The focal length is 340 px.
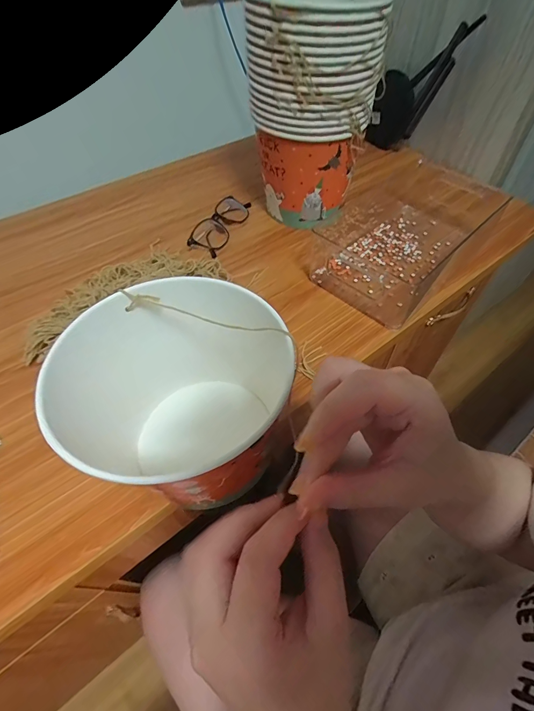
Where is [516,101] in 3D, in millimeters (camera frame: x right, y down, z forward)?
(404, -407, 548)

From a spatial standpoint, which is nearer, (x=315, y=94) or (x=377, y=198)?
(x=315, y=94)

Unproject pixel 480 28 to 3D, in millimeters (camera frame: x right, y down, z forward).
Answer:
(341, -516, 549)

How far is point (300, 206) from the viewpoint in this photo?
522 millimetres

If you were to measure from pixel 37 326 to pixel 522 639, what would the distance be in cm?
54.8

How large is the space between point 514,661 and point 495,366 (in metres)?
1.286

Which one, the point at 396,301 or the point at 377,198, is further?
the point at 377,198

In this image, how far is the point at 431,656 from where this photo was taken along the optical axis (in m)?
0.300

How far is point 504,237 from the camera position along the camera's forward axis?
1.876 ft

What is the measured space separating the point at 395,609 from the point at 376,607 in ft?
0.084

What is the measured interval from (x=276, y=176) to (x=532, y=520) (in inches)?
20.06

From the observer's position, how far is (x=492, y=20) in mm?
530

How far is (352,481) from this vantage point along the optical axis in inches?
6.86

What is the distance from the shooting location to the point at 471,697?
237mm

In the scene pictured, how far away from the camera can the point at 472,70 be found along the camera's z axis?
0.582m

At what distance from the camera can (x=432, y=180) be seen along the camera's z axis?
529mm

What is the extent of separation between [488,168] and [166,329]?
0.696 m

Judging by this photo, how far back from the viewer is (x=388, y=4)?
37.8 centimetres

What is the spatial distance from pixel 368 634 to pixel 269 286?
49.7cm

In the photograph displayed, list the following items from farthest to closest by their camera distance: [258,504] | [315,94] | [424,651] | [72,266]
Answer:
[72,266]
[315,94]
[424,651]
[258,504]

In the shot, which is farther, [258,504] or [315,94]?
[315,94]

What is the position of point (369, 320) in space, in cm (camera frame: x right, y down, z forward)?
(13.1, -4.3, 42.7)

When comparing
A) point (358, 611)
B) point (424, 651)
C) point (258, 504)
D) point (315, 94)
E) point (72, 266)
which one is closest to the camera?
point (258, 504)
